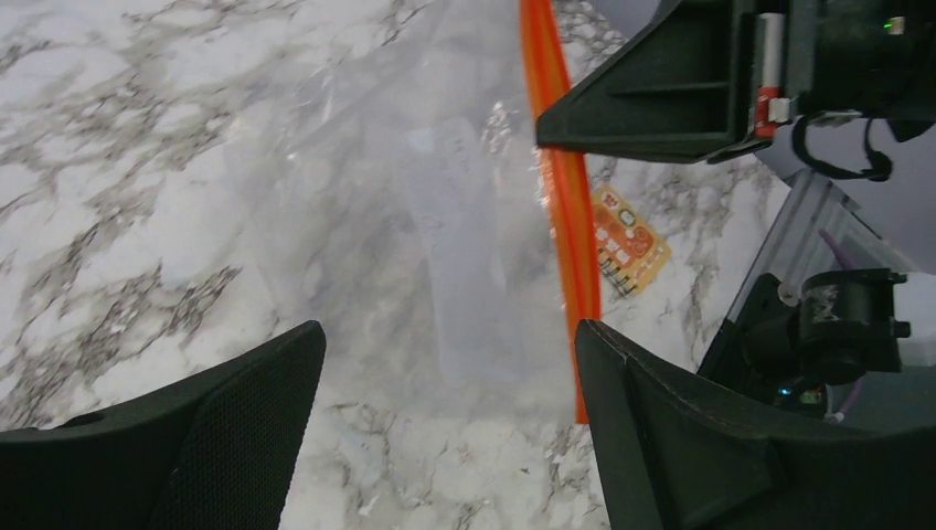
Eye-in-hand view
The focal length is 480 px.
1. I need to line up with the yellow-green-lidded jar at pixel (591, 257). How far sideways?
I don't see any yellow-green-lidded jar in this image.
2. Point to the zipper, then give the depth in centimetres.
(566, 222), 21.2cm
